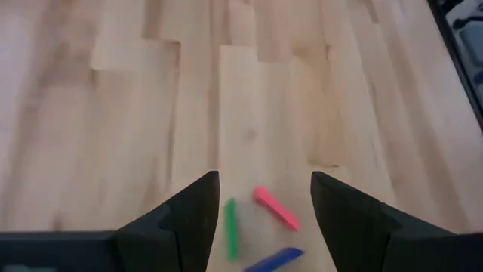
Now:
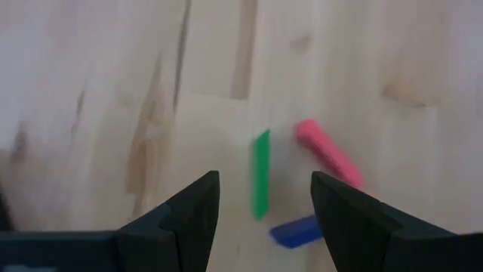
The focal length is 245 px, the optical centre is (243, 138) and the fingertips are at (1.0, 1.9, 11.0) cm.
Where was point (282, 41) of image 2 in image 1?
[237, 136]
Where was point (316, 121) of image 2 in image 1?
[266, 186]
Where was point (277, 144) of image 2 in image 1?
[241, 207]
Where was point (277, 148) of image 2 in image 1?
[241, 210]
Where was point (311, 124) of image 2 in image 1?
[262, 189]
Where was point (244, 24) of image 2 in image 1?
[210, 128]
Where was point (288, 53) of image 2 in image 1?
[241, 144]
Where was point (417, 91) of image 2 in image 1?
[331, 157]
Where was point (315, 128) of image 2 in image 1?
[265, 191]
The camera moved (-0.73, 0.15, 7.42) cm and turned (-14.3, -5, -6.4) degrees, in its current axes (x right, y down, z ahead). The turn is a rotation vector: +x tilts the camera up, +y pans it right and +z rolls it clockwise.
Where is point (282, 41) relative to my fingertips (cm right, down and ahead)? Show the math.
Same point in image 1: (237, 136)
Lens distortion: small
Without the rotation = (237, 136) rotated by (14.3, 5, 6.4) degrees = (262, 74)
Disparity in y = 74 - 41 = 33 px
Pixels from centre = 74 - 138 = -64 px
Depth = (focal length × move down - pixels from centre × move ahead) / disparity = (245 × 0.15 - (-64) × 7.42) / 33 = (36.75 - (-474.88)) / 33 = 511.63 / 33 = 15.5 cm
Right of the camera = (x - centre x) × depth / focal length = (282 - 243) × 15.5 / 245 = 2.5 cm
Down from the camera = (y - centre y) × depth / focal length = (41 - 138) × 15.5 / 245 = -6.1 cm
Offset = (right, down, depth) - fingertips = (2.5, -6.1, 15.5) - (1.0, 1.9, 11.0) = (1.5, -8.0, 4.5) cm
Would the fingertips close on that exact spot? no
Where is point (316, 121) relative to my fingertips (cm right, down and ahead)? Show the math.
Same point in image 1: (266, 186)
Lens distortion: small
Without the rotation = (266, 186) rotated by (14.3, 5, 6.4) degrees = (285, 128)
Disparity in x = 285 - 316 = -31 px
Pixels from centre = 285 - 243 = 42 px
Depth = (focal length × move right - pixels from centre × move ahead) / disparity = (245 × (-0.73) - 42 × 7.42) / (-31) = (-178.85 - 311.64) / (-31) = -490.49 / (-31) = 15.8 cm
Right of the camera = (x - centre x) × depth / focal length = (316 - 243) × 15.8 / 245 = 4.7 cm
Down from the camera = (y - centre y) × depth / focal length = (121 - 138) × 15.8 / 245 = -1.1 cm
Offset = (right, down, depth) - fingertips = (4.7, -1.1, 15.8) - (1.0, 1.9, 11.0) = (3.7, -3.0, 4.8) cm
Would the fingertips close on that exact spot? no
